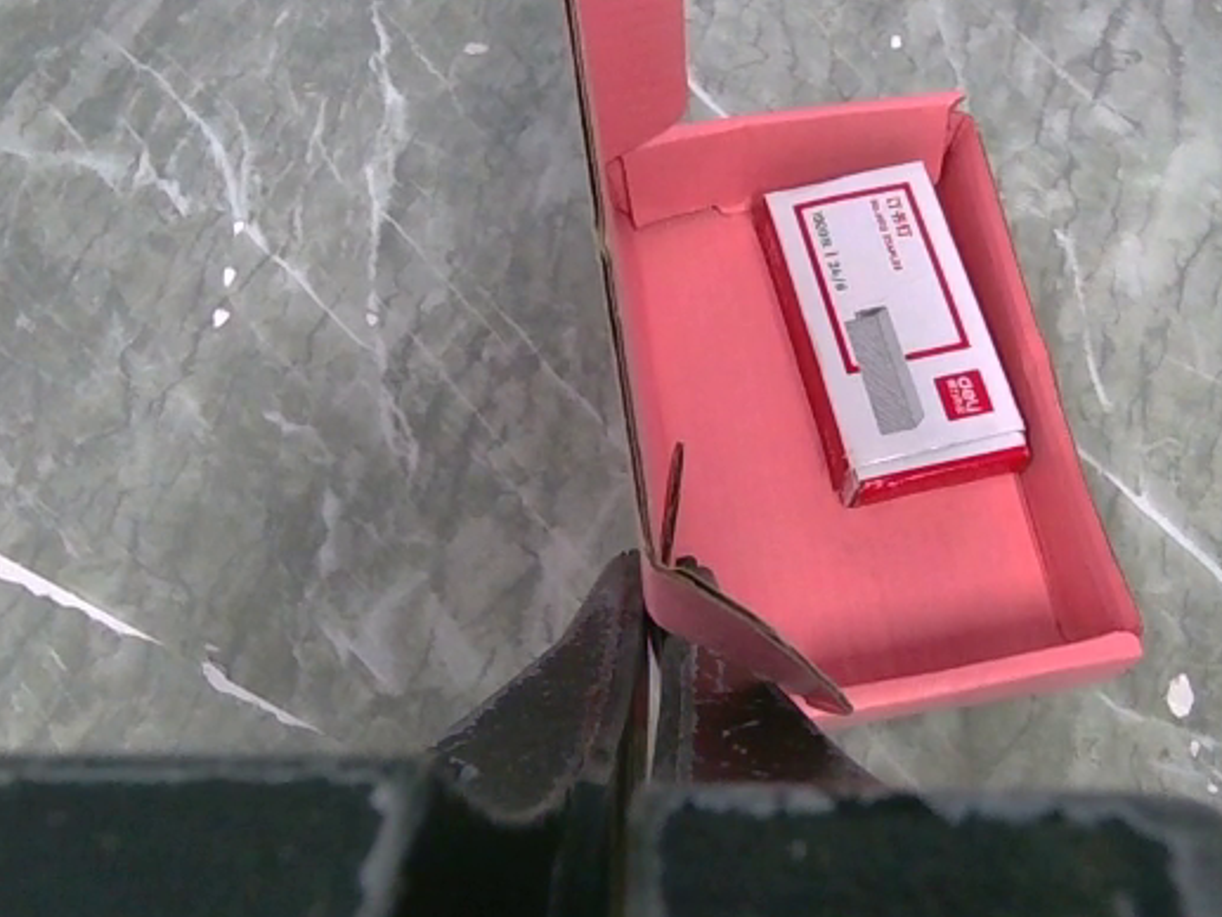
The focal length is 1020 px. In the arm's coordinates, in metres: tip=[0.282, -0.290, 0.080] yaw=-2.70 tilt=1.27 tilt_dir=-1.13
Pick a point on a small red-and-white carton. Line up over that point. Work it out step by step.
Small red-and-white carton: pixel (892, 339)
Going straight down, the gripper lands at: (686, 666)
Offset right in the image ≈ 0.042 m
Offset up in the image ≈ 0.063 m
Image right, in the arm's axes = (cos(yaw), sin(yaw)) = (cos(-2.70), sin(-2.70)) = (-0.904, -0.427)
Image up, in the arm's axes = (-sin(yaw), cos(yaw)) = (0.427, -0.904)
Move = offset right × image right + offset up × image up = 0.042 × (-0.904, -0.427) + 0.063 × (0.427, -0.904) = (-0.011, -0.075) m
New position = tip + move = (0.282, -0.290) + (-0.011, -0.075) = (0.271, -0.365) m
Distance to move = √((-0.011)² + (-0.075)²) = 0.076 m
Lined up already (within 0.02 m)? 0.076 ≥ 0.02, so no
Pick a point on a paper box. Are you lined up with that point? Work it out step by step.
Paper box: pixel (918, 603)
Going straight down, the gripper lands at: (686, 666)
Offset right in the image ≈ 0.047 m
Offset up in the image ≈ 0.012 m
Image right, in the arm's axes = (cos(yaw), sin(yaw)) = (cos(-2.70), sin(-2.70)) = (-0.904, -0.427)
Image up, in the arm's axes = (-sin(yaw), cos(yaw)) = (0.427, -0.904)
Move = offset right × image right + offset up × image up = 0.047 × (-0.904, -0.427) + 0.012 × (0.427, -0.904) = (-0.037, -0.031) m
New position = tip + move = (0.282, -0.290) + (-0.037, -0.031) = (0.245, -0.321) m
Distance to move = √((-0.037)² + (-0.031)²) = 0.048 m
Lined up (within 0.02 m)? 0.048 ≥ 0.02, so no
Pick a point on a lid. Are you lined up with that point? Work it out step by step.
Lid: pixel (641, 88)
Going straight down, the gripper lands at: (686, 666)
Offset right in the image ≈ -0.008 m
Offset up in the image ≈ 0.100 m
Image right, in the arm's axes = (cos(yaw), sin(yaw)) = (cos(-2.70), sin(-2.70)) = (-0.904, -0.427)
Image up, in the arm's axes = (-sin(yaw), cos(yaw)) = (0.427, -0.904)
Move = offset right × image right + offset up × image up = -0.008 × (-0.904, -0.427) + 0.100 × (0.427, -0.904) = (0.050, -0.087) m
New position = tip + move = (0.282, -0.290) + (0.050, -0.087) = (0.332, -0.377) m
Distance to move = √(0.050² + (-0.087)²) = 0.100 m
Lined up (within 0.02 m)? 0.100 ≥ 0.02, so no
